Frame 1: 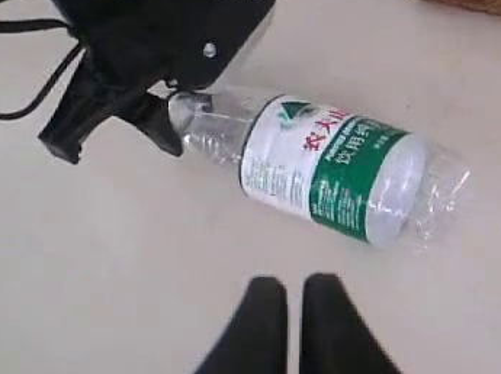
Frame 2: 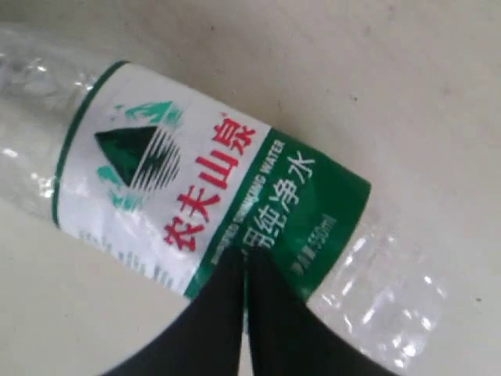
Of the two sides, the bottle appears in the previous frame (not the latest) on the right.
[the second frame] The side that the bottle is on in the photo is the left.
